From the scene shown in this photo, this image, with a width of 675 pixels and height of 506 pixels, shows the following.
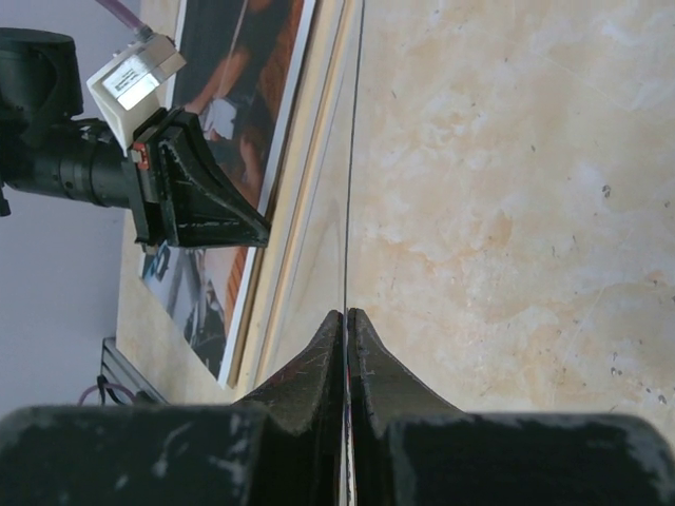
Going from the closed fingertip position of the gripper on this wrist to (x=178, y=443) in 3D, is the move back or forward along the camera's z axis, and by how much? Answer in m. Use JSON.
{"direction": "back", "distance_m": 0.117}

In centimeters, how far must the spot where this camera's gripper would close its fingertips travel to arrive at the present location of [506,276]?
12.9

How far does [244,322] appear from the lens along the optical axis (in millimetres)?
446

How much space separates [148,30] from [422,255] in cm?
23.2

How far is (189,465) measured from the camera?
1.22 inches

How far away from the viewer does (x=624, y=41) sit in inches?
7.92

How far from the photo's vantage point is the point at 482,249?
10.03 inches

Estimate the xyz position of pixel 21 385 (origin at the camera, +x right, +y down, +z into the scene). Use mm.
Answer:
(-512, 215, 758)

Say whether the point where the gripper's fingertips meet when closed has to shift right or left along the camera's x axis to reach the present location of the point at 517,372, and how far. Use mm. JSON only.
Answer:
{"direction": "right", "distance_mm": 92}

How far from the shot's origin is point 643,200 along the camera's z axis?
0.634ft

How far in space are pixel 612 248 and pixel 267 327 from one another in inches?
11.25

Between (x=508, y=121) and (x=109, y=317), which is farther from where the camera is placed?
(x=109, y=317)

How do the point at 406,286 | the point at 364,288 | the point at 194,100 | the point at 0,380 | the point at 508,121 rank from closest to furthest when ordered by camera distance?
1. the point at 508,121
2. the point at 406,286
3. the point at 364,288
4. the point at 194,100
5. the point at 0,380

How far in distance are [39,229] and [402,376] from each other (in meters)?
0.806

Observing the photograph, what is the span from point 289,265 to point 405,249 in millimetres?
126

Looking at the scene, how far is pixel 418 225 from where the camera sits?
0.291 m

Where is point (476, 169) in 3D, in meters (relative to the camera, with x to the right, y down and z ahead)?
(0.080, -0.048, 0.259)

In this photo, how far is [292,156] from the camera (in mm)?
396

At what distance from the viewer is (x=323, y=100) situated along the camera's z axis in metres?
0.367

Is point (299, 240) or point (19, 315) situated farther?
point (19, 315)

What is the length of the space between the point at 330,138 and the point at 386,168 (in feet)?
0.225

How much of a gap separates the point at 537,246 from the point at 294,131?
0.786ft

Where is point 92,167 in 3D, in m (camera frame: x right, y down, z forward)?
(-0.182, -0.064, 0.348)

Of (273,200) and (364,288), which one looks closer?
(364,288)

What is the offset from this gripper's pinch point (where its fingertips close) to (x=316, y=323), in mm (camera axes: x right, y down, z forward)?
(-19, 35, 218)

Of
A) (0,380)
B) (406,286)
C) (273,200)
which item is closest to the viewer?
(406,286)

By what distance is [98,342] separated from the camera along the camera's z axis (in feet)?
2.700
